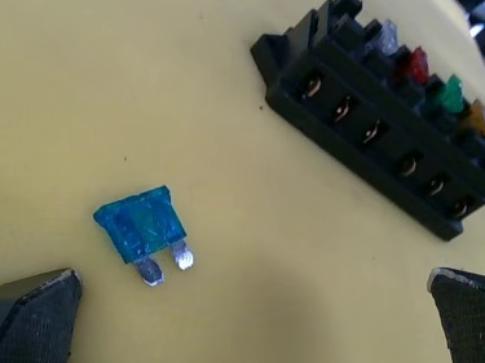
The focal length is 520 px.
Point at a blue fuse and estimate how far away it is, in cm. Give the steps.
Pixel: (142, 224)
Opposite edges: (128, 197), (162, 280)
Span in the image = sqrt((162 - 128)^2 + (280 - 197)^2) = 90 px
Actual span: about 1.9 cm
Depth = focal length * actual span / span in the image = 520 * 1.9 / 90 = 11.0 cm
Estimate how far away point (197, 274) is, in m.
0.117
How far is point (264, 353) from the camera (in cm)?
11.7
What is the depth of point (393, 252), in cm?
18.9
